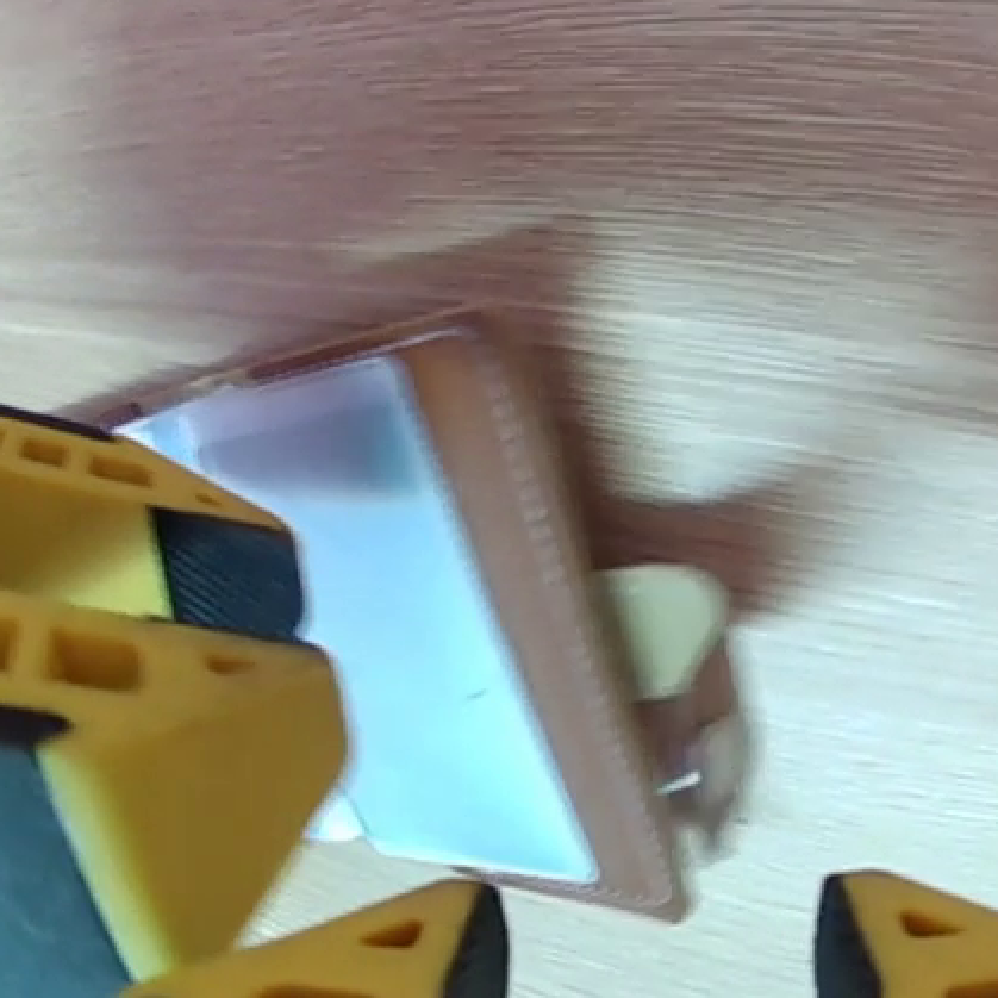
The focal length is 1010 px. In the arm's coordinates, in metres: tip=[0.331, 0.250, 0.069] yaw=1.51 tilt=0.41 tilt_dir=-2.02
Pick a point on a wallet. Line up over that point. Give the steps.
Wallet: pixel (544, 706)
Spot straight below the gripper: (821, 630)
Error right in the image ≈ -0.039 m
Error up in the image ≈ -0.013 m
Image right, in the arm's axes = (cos(yaw), sin(yaw)) = (cos(1.51), sin(1.51)) = (0.061, 0.998)
Image up, in the arm's axes = (-sin(yaw), cos(yaw)) = (-0.998, 0.061)
Move = error right × image right + error up × image up = -0.039 × (0.061, 0.998) + (-0.013) × (-0.998, 0.061) = (0.011, -0.040) m
Goal = tip + move = (0.331, 0.250) + (0.011, -0.040) = (0.342, 0.210) m
Distance to move = √(0.011² + (-0.040)²) = 0.041 m
Already lined up (within 0.02 m)? 0.041 ≥ 0.02, so no
